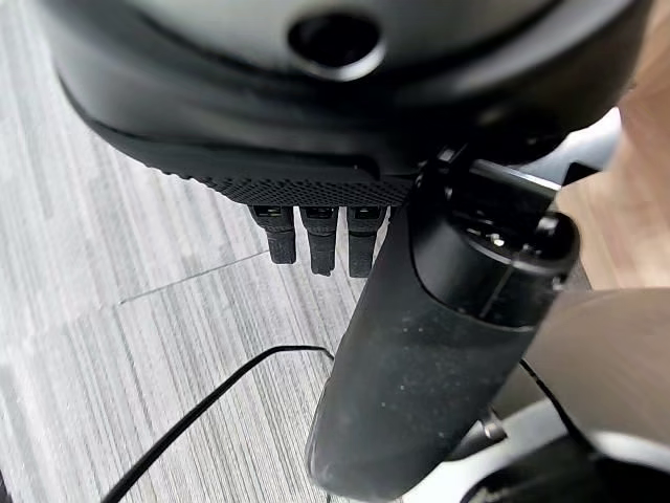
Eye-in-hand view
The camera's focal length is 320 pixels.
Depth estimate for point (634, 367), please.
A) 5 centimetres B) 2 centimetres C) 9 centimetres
C) 9 centimetres

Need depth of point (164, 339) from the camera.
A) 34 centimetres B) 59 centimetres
B) 59 centimetres

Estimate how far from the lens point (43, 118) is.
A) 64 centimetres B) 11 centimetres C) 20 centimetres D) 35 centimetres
A) 64 centimetres

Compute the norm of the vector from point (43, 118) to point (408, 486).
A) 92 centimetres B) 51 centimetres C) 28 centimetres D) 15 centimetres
A) 92 centimetres

